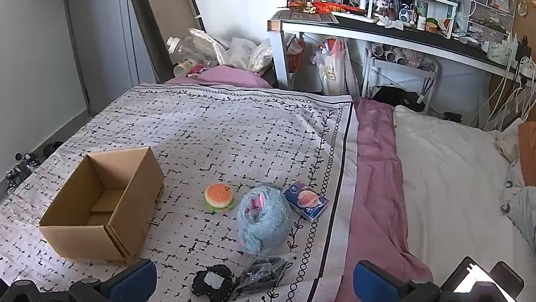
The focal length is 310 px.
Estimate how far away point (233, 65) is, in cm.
108.8
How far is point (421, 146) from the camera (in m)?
0.695
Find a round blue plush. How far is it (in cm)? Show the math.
Location: (264, 227)
Edge pixels: (262, 185), (266, 249)
Apparent size = sqrt((266 - 262)^2 + (249 - 185)^2) = 64 px
True size ≈ 9.7 cm
Distance = focal length * true size / apparent size = 310 * 9.7 / 64 = 47.0 cm
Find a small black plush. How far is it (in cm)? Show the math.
Location: (220, 285)
Edge pixels: (196, 273), (233, 292)
Apparent size = sqrt((233 - 196)^2 + (292 - 273)^2) = 42 px
True size ≈ 5.7 cm
Distance = focal length * true size / apparent size = 310 * 5.7 / 42 = 42.1 cm
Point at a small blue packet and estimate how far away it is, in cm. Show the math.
Location: (305, 201)
Edge pixels: (286, 189), (322, 212)
Apparent size = sqrt((322 - 286)^2 + (212 - 189)^2) = 43 px
True size ≈ 7.5 cm
Distance = focal length * true size / apparent size = 310 * 7.5 / 43 = 54.1 cm
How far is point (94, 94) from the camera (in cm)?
177.8
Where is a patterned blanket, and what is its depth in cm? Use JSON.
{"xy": [243, 138], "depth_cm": 70.8}
